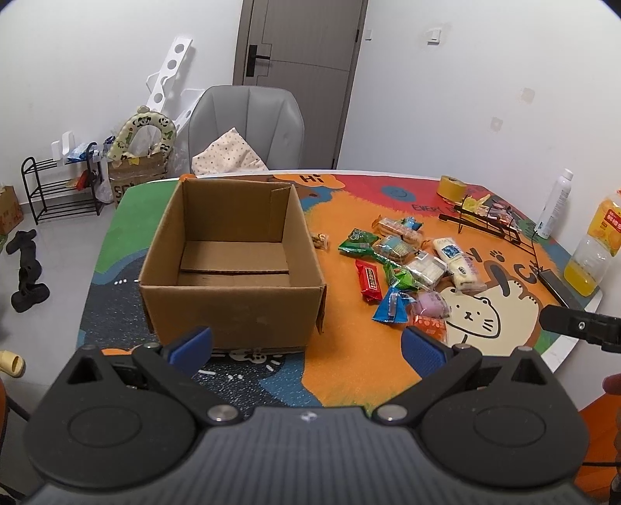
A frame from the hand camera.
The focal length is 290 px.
Prompt: In this picture, how far from the camera is the red bar located at x=370, y=280? Report lengths in centimeters.
Response: 37.5 centimeters

Prompt: Depth ordering question: the purple packet located at x=431, y=303 in front of the grey chair located at x=248, y=129 relative to the camera? Answer yes or no.
Response: yes

Prompt: between the long white bread packet located at x=457, y=264 and point x=517, y=228 which is further from camera
Response: point x=517, y=228

Prompt: Distance from camera: which is greater, the blue packet located at x=391, y=307 or point x=104, y=185?
Response: point x=104, y=185

Prompt: quick q: point x=285, y=70 farther from cam than point x=277, y=427? Answer yes or no.
Response: yes

Prompt: For this image, determine the depth of point x=468, y=42. Report lengths in centimeters.
Response: 86.5 centimeters

Prompt: What distance separates point x=443, y=395 from the camera? Report lengths in centimeters.
Response: 6.6 centimeters

Prompt: Looking at this photo, what's the depth of point x=485, y=365? Report lengths in centimeters.
Response: 8.0 centimeters

